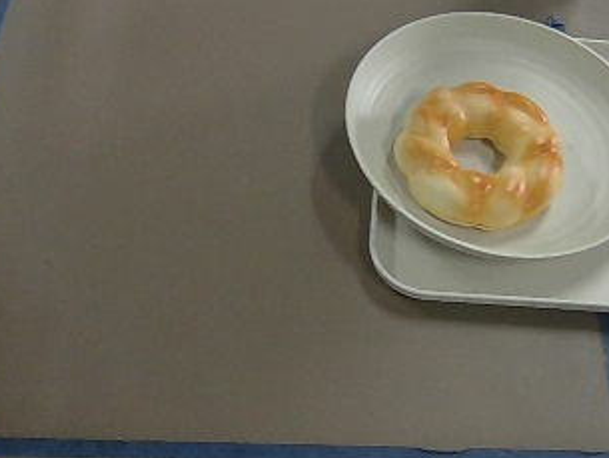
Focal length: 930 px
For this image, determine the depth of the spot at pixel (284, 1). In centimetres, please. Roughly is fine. 68 centimetres.
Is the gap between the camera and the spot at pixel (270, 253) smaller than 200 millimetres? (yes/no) No.
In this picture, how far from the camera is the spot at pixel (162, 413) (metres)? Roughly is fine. 0.49 metres.
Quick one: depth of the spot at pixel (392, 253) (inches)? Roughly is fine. 22 inches.
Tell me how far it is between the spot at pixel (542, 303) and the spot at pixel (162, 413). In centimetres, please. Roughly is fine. 22 centimetres.
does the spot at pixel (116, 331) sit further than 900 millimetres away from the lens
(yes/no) No.
